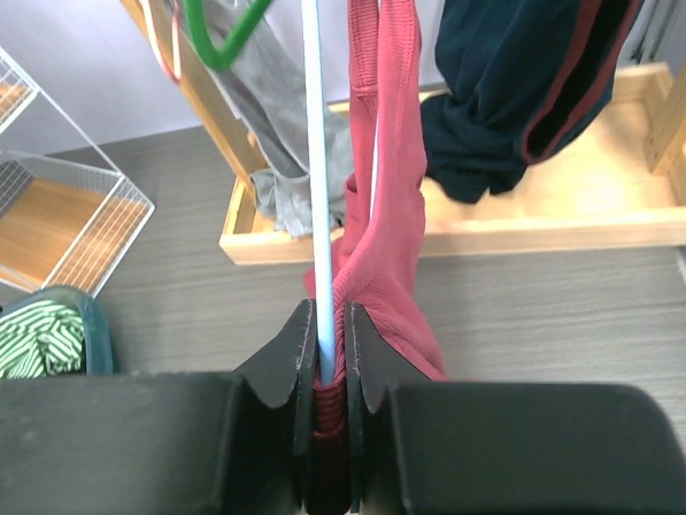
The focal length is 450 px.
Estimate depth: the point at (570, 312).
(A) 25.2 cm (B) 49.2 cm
(B)
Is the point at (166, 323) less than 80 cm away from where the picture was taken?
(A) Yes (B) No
(A)
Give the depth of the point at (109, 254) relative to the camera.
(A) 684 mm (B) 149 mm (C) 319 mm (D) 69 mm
(A)
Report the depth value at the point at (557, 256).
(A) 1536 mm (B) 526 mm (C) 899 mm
(B)
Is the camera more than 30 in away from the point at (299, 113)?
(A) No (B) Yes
(A)
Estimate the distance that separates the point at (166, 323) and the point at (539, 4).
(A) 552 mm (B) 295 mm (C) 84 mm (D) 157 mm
(A)
